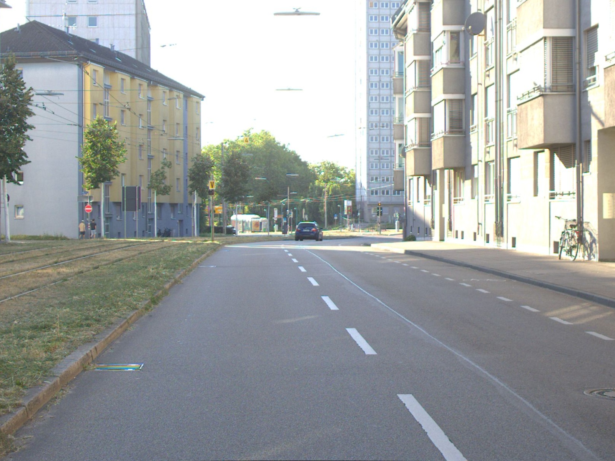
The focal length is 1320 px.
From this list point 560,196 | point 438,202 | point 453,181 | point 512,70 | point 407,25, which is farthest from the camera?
point 407,25

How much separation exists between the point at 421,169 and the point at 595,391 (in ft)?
175

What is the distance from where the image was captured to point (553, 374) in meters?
12.0

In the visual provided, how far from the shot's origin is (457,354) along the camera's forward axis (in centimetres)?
1360

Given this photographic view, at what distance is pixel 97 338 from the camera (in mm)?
14149

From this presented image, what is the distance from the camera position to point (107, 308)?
1757 centimetres

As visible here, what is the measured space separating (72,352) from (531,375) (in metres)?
4.49

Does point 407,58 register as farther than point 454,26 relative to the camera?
Yes

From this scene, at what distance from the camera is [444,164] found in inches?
2186

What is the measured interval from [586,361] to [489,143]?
36.7 meters

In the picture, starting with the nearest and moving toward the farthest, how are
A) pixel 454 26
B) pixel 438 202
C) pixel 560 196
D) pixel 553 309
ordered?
pixel 553 309, pixel 560 196, pixel 454 26, pixel 438 202

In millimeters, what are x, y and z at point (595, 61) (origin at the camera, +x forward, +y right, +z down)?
(32996, 7214, -4212)

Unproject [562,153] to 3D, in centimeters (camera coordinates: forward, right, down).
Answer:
(3707, 716, -216)

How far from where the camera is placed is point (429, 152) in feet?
207

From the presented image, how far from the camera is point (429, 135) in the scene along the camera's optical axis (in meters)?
63.1

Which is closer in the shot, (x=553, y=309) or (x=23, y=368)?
(x=23, y=368)

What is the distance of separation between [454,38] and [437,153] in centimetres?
1084

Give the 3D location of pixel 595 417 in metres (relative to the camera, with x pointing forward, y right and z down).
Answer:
(9.55, 2.08, 1.35)

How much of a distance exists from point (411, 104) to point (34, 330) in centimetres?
6495

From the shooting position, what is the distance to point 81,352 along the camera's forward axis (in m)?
13.0

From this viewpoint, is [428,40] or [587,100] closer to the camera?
[587,100]

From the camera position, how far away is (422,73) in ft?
211

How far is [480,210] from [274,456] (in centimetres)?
4427
